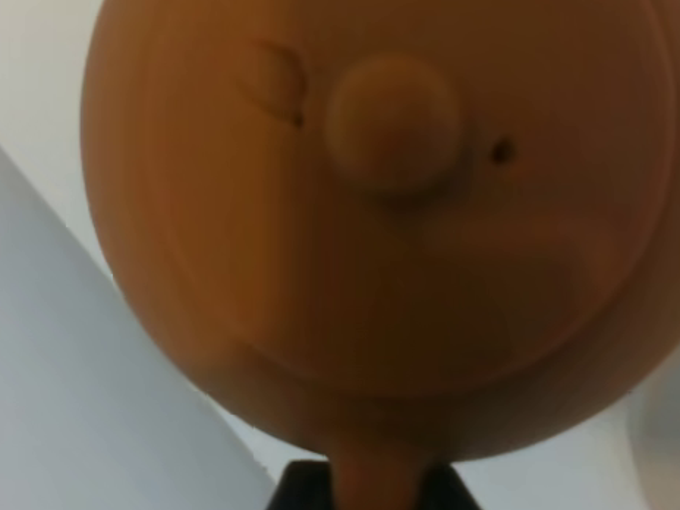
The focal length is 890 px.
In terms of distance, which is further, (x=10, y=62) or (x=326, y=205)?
(x=10, y=62)

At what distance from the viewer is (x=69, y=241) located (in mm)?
329

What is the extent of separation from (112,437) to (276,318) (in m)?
0.276

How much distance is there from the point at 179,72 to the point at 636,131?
4.9cm

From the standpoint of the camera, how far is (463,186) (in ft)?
0.305

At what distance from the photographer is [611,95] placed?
0.093 meters

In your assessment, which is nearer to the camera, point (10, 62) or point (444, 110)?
point (444, 110)

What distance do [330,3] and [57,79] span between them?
0.208 metres

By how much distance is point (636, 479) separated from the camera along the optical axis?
0.762 ft

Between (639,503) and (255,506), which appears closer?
(639,503)

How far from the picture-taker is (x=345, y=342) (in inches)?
3.75

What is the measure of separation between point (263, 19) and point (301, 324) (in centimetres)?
3.2

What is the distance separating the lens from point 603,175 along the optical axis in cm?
9.4

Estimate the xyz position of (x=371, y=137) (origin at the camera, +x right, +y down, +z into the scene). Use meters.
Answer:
(0.003, -0.012, 0.090)

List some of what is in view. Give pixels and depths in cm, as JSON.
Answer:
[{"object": "brown teapot", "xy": [421, 186], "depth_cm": 9.2}]

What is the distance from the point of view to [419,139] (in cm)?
9.0

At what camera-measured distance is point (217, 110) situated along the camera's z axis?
94mm

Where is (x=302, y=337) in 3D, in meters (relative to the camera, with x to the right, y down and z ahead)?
(-0.004, 0.009, 0.096)
